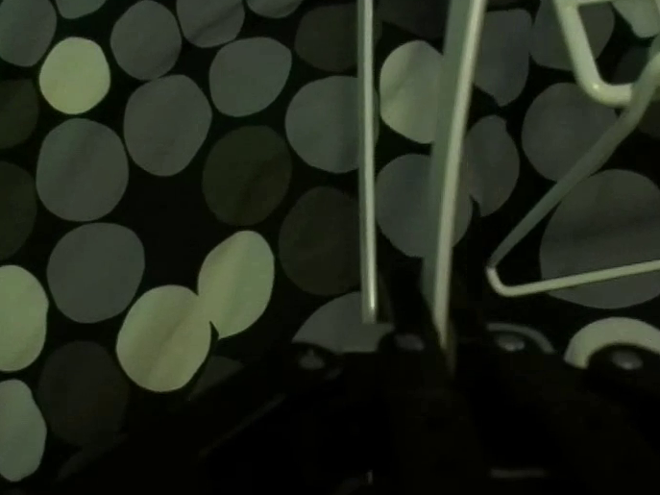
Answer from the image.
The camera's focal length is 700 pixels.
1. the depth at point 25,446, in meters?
0.38
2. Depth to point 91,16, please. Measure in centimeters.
39
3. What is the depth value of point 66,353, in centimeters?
37
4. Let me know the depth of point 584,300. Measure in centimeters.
38
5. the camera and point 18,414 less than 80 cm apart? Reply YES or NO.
YES.
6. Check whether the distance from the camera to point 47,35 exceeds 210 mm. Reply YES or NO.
YES.
